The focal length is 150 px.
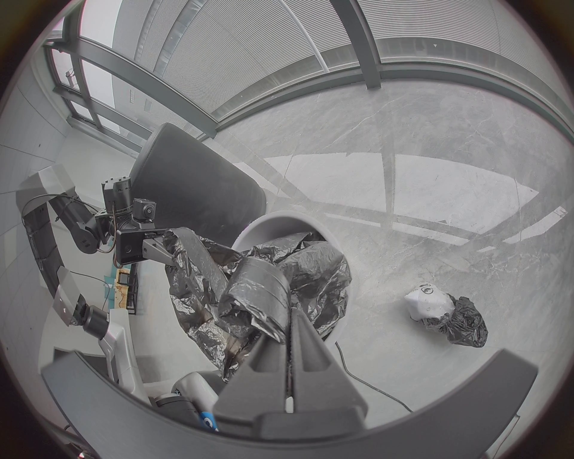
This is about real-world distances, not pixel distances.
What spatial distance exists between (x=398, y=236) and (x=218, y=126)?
5.271 ft

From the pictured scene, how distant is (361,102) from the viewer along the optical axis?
460mm

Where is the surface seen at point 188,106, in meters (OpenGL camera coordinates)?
(-0.880, 1.106, -1.000)

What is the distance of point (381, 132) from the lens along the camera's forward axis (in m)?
0.393

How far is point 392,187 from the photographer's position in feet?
1.136

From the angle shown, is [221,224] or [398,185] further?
[221,224]

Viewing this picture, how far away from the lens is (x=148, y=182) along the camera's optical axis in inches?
10.29

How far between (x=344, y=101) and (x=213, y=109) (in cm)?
116.0

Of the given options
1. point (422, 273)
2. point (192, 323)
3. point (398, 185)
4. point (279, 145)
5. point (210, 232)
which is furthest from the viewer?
point (279, 145)

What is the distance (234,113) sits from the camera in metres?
1.033

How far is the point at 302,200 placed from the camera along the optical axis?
1.637ft

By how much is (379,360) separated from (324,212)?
0.412 metres

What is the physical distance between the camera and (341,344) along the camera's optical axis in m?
0.312

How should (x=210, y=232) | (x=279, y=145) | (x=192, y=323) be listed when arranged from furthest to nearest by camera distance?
(x=279, y=145)
(x=210, y=232)
(x=192, y=323)

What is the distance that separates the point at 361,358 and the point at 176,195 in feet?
1.927

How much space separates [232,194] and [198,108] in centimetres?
132.9

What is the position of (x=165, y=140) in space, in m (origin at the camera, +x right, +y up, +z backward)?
(-0.294, 0.216, -0.282)

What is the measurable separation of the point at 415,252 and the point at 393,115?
0.448 meters

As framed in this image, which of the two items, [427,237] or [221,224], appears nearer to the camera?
[427,237]

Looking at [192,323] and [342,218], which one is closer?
[192,323]

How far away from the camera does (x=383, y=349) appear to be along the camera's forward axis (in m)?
0.256

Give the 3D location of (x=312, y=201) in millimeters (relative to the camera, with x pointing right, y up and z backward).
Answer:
(83, 88, -477)

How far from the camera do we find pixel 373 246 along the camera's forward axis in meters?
0.346
